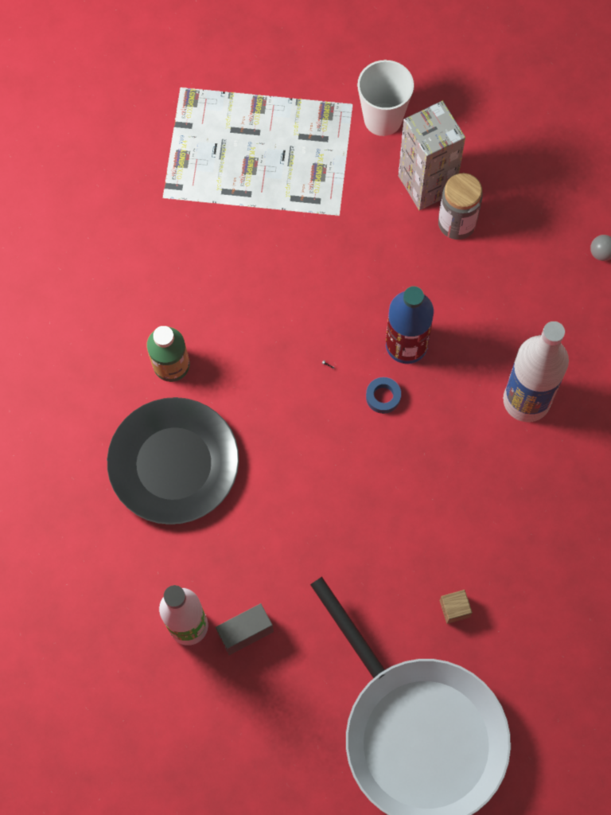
how far away is the ball @ (601, 247) from the camera in this shot
Use m. Answer in JSON.
Answer: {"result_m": 2.5}
Range to the bottle @ (409, 325), in m? Answer in JSON.
Answer: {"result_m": 2.3}
Estimate depth: the plate @ (173, 460). Use m. Answer in JSON.
Answer: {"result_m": 2.4}
The spot at pixel (402, 499) is how far from the camera, in m? Answer in JSON.
Answer: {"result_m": 2.4}
What's the as-the-crow-flies distance from the box @ (430, 154) to the spot at pixel (603, 438), in m? Answer in JSON.
Answer: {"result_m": 0.5}
